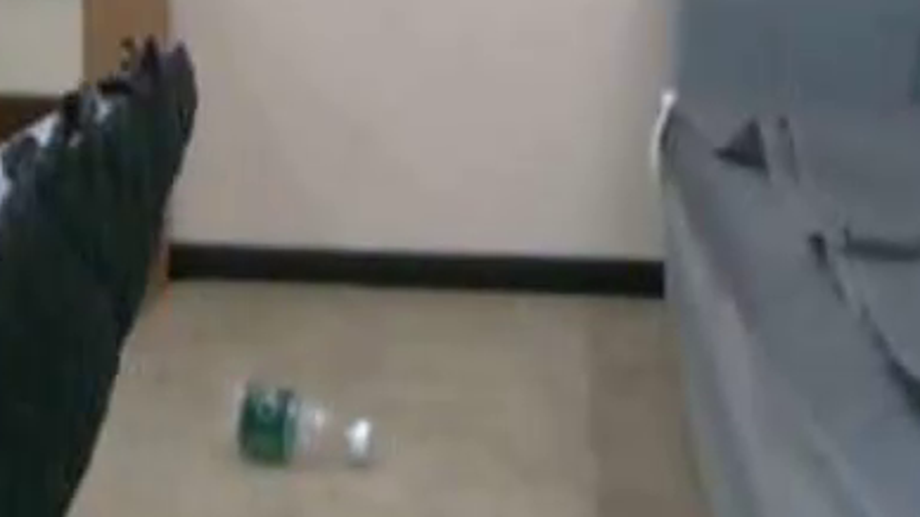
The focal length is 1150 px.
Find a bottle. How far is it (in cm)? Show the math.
Location: (283, 430)
Endpoints: (235, 420), (371, 437)
Apparent span = sqrt((371 - 235)^2 + (437 - 420)^2) = 137 px
Actual span: about 15.9 cm
Depth = focal length * actual span / apparent span = 1150 * 15.9 / 137 = 133.5 cm
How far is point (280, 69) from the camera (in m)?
1.922
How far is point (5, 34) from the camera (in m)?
1.569
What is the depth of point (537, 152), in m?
1.945
